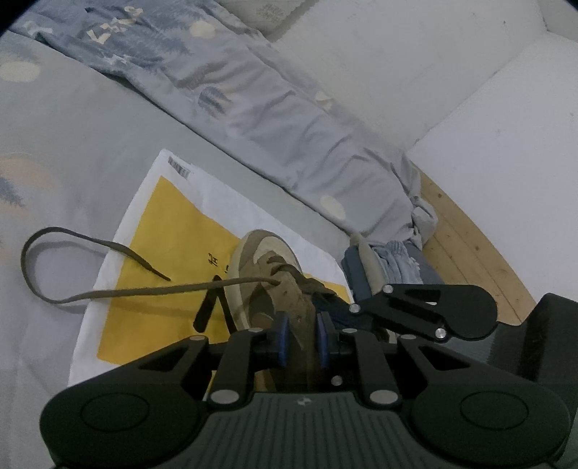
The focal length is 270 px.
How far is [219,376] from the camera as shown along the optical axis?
67mm

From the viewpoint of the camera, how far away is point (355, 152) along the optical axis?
911 millimetres

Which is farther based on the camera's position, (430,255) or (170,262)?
(430,255)

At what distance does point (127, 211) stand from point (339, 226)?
640 mm

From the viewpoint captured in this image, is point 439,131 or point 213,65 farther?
point 439,131

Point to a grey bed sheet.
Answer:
(71, 126)

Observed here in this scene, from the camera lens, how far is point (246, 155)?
0.56 m

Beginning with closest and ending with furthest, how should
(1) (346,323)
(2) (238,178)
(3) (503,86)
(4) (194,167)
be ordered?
(1) (346,323) → (4) (194,167) → (2) (238,178) → (3) (503,86)

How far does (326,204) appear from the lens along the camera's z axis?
30.61 inches

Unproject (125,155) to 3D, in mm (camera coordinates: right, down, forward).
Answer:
(-205, -112, 247)

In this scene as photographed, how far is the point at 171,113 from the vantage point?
15.74 inches

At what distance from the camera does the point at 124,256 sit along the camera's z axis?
16.3 cm

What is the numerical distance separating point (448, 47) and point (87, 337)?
1814 millimetres

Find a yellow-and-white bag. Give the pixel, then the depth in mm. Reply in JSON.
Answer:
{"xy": [162, 231], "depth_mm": 214}

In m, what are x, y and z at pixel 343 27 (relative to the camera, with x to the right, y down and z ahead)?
(0.186, -1.062, 0.926)

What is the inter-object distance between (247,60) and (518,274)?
4.075 feet

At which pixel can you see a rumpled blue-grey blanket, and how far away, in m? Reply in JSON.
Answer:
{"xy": [289, 126], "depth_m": 0.732}

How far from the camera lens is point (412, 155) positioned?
146.5cm

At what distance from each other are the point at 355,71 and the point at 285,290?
132.2 centimetres

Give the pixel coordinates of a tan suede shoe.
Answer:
(266,274)

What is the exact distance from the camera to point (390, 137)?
141.9cm

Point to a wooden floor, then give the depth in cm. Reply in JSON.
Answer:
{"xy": [469, 252], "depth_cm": 100.2}
